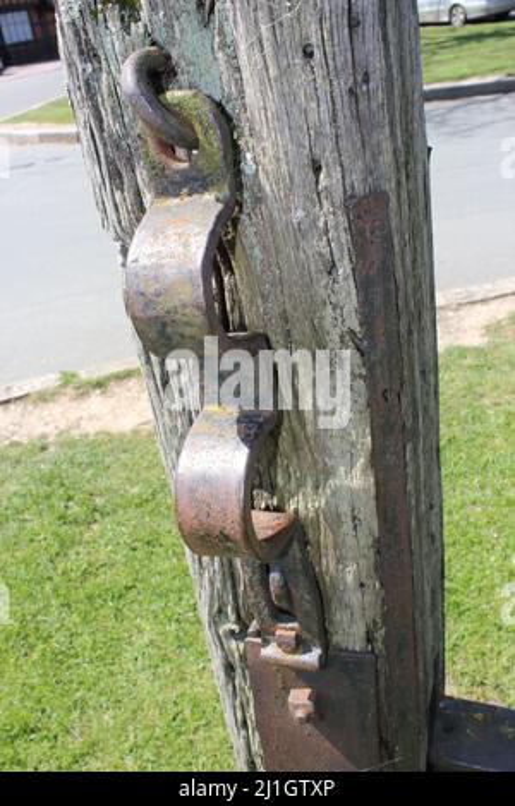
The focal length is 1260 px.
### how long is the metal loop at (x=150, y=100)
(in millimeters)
63 millimeters

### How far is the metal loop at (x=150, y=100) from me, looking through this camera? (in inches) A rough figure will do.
28 inches

